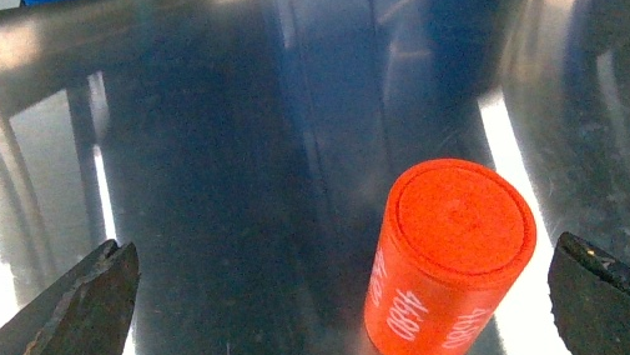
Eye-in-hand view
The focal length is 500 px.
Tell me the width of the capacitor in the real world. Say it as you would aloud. Forty-two millimetres.
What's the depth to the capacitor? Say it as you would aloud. One hundred fifty-one millimetres.
